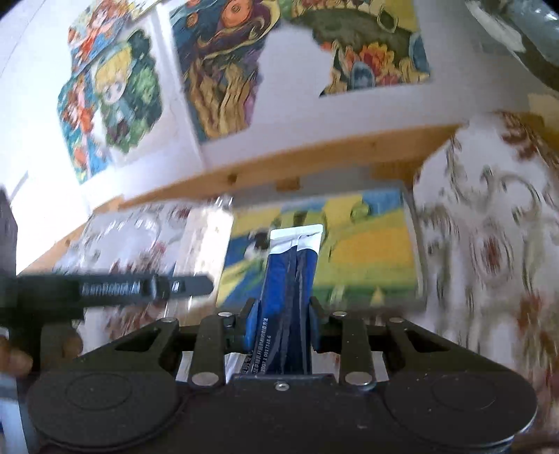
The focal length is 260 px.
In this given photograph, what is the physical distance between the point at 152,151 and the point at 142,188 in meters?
0.119

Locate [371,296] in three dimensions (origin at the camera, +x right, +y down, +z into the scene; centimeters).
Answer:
(9.9, 6.2, 27.5)

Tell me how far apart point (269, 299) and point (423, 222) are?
10.75 inches

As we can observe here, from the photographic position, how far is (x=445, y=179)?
302 millimetres

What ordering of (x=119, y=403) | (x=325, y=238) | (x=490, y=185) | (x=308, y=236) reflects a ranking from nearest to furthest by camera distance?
(x=119, y=403), (x=308, y=236), (x=490, y=185), (x=325, y=238)

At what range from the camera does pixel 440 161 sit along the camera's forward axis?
32.6cm

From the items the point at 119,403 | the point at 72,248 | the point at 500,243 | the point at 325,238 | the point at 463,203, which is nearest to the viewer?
the point at 119,403

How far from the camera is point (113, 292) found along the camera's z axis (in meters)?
0.112

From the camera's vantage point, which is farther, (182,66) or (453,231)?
(182,66)

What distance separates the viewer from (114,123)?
1.878 ft

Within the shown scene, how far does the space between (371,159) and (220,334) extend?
43.6 centimetres

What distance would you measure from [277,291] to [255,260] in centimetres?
27.1

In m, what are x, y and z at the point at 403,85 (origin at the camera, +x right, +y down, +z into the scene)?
(0.237, -0.306, 0.409)

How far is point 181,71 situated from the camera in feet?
1.560

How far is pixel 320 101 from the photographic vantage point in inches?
18.35

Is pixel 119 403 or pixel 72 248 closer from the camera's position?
pixel 119 403

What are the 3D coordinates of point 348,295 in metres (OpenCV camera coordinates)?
(0.075, 0.063, 0.290)

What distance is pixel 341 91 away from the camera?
1.467 ft

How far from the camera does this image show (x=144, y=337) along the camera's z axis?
0.240ft

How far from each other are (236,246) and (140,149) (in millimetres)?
421

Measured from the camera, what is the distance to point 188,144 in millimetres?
566

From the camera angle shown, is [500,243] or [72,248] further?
[72,248]

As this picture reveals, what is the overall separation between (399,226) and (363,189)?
109mm
